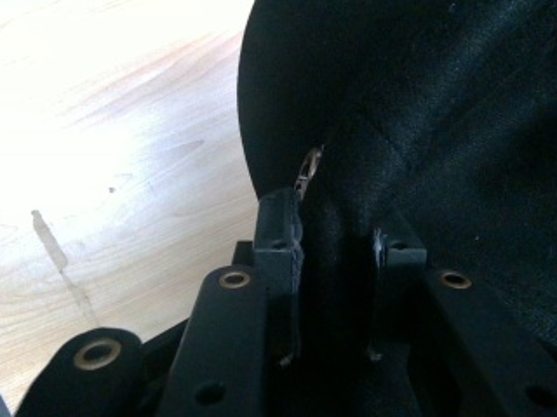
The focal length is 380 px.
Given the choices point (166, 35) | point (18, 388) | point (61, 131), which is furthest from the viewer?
point (166, 35)

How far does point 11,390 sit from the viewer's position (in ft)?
0.976

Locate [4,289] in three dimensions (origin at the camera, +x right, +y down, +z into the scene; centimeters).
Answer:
(-22.0, 6.5, 30.7)

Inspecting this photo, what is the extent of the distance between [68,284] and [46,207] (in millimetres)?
68

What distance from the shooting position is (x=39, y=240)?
1.042 ft

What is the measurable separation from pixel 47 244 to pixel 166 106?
0.518 ft

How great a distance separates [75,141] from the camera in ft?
1.103

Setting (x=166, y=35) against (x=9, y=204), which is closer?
(x=9, y=204)

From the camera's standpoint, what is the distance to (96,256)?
32.4 centimetres

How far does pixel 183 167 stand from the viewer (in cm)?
35.2

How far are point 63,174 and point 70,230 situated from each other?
0.161 ft

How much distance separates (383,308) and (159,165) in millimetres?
303

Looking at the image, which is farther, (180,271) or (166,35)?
(166,35)

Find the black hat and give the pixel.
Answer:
[483, 131]

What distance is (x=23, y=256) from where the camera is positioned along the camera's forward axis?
31.3cm

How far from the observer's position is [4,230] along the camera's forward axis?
0.314m

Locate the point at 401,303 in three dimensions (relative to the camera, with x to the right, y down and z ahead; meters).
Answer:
(0.027, 0.021, 0.082)

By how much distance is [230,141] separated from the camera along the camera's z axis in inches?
14.37
